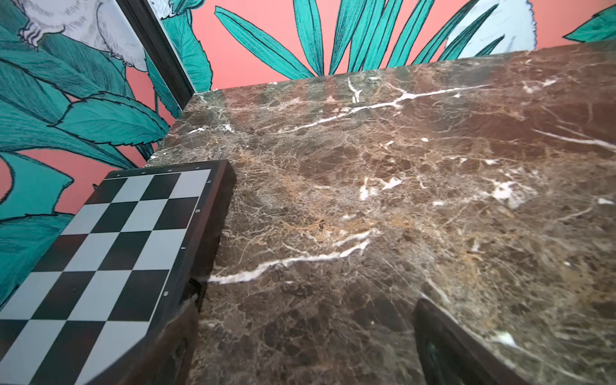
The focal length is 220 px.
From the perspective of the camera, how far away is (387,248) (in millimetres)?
171

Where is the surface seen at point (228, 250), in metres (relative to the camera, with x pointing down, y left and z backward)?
(0.053, 0.066, -0.192)

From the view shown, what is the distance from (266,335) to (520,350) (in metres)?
0.152

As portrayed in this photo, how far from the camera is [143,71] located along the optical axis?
0.354 m

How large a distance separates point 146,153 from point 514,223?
0.463 metres

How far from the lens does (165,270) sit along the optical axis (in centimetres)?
15.7

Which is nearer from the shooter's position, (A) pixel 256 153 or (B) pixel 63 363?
(B) pixel 63 363

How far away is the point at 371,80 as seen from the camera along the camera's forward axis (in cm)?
33.2

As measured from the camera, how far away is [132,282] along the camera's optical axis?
0.509ft

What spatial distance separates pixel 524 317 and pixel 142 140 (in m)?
0.470

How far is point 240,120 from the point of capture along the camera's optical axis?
32.1 cm

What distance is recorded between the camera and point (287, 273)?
17.1 centimetres

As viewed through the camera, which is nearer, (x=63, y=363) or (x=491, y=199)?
(x=63, y=363)

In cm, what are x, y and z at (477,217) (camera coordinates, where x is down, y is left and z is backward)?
(2.3, -14.2, -17.5)

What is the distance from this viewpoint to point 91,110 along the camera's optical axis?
0.272 m

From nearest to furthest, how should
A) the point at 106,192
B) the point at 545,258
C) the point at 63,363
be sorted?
the point at 63,363, the point at 545,258, the point at 106,192

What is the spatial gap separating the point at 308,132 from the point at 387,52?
0.222 metres
